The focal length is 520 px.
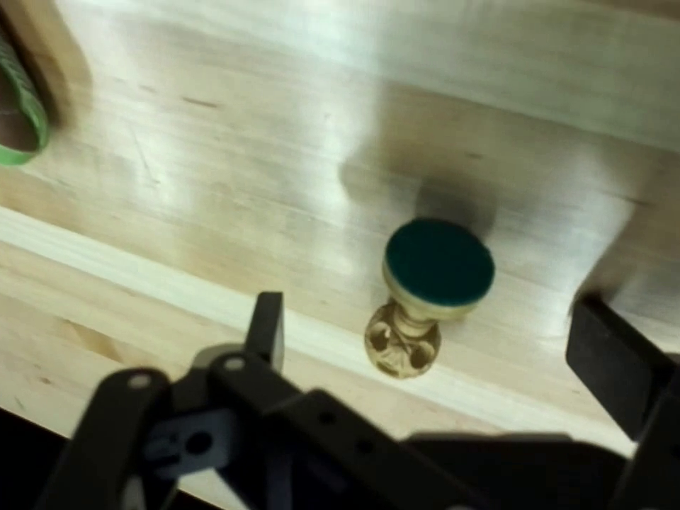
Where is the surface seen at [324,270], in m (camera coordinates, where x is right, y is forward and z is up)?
(-0.006, 0.181, -0.005)

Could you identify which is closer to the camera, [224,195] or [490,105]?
[490,105]

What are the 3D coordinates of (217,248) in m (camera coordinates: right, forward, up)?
(-0.046, 0.193, 0.003)

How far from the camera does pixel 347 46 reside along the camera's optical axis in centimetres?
12.3

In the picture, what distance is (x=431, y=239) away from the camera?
14.0cm

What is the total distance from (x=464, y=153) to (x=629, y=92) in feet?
0.12

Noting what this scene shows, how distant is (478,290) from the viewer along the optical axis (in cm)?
13.2

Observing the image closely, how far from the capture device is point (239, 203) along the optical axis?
17.3 cm

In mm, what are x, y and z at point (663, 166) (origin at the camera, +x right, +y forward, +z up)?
(72, 117, 20)

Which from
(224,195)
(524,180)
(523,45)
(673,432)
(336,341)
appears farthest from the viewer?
(336,341)

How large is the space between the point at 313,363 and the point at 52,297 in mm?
150

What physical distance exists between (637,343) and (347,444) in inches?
3.35

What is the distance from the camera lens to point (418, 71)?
12.1 centimetres

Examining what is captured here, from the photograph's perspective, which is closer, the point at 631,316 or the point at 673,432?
the point at 673,432

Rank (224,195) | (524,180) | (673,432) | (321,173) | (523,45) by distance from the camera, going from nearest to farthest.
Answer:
(673,432)
(523,45)
(524,180)
(321,173)
(224,195)

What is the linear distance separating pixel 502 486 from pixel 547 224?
7.6 centimetres

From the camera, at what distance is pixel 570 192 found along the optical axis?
129 mm

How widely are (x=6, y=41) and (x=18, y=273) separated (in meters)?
0.15

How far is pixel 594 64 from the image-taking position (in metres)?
0.11

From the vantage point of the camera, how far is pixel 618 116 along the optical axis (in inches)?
4.45

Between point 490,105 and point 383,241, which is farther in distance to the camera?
point 383,241

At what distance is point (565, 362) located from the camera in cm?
17.0

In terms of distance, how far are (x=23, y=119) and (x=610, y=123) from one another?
0.16 meters
